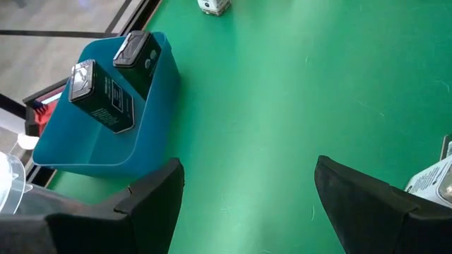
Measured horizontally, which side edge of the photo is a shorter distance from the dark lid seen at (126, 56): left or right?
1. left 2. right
1
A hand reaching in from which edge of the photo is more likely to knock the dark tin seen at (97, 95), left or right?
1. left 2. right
1
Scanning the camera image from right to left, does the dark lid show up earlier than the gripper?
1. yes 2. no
2
